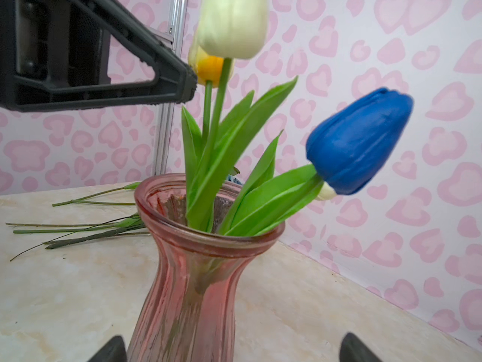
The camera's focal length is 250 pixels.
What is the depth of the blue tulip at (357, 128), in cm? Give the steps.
Actual size ≈ 2.7 cm
Opposite edges: (340, 111), (387, 158)
Apparent size = sqrt((387 - 340)^2 + (158 - 111)^2) = 66 px
Depth = focal length * actual size / apparent size = 250 * 2.7 / 66 = 10.2 cm
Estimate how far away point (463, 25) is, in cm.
42.5
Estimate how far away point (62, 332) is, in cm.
29.6
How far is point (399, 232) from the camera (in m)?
0.52
